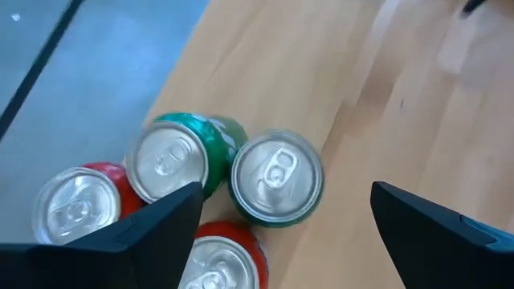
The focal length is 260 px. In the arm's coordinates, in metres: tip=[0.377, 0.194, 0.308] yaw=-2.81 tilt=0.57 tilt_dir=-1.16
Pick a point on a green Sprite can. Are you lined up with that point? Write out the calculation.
Green Sprite can: pixel (277, 177)
Where the gripper would land: (280, 196)
Error right in the image ≈ -0.001 m
Error up in the image ≈ 0.011 m
Image right, in the arm's axes = (cos(yaw), sin(yaw)) = (cos(-2.81), sin(-2.81)) = (-0.946, -0.326)
Image up, in the arm's axes = (-sin(yaw), cos(yaw)) = (0.326, -0.946)
Move = error right · image right + error up · image up = -0.001 · (-0.946, -0.326) + 0.011 · (0.326, -0.946) = (0.005, -0.010) m
New position = tip + move = (0.377, 0.194) + (0.005, -0.010) = (0.382, 0.184) m
Length of the move = √(0.005² + (-0.010)²) = 0.011 m
Lined up (within 0.02 m)? 0.011 < 0.02, so yes
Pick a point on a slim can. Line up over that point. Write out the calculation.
Slim can: pixel (84, 199)
Where the gripper would land: (280, 196)
Error right in the image ≈ -0.124 m
Error up in the image ≈ -0.002 m
Image right, in the arm's axes = (cos(yaw), sin(yaw)) = (cos(-2.81), sin(-2.81)) = (-0.946, -0.326)
Image up, in the arm's axes = (-sin(yaw), cos(yaw)) = (0.326, -0.946)
Move = error right · image right + error up · image up = -0.124 · (-0.946, -0.326) + (-0.002) · (0.326, -0.946) = (0.117, 0.042) m
New position = tip + move = (0.377, 0.194) + (0.117, 0.042) = (0.494, 0.236) m
Length of the move = √(0.117² + 0.042²) = 0.124 m
Lined up already (within 0.02 m)? 0.124 ≥ 0.02, so no
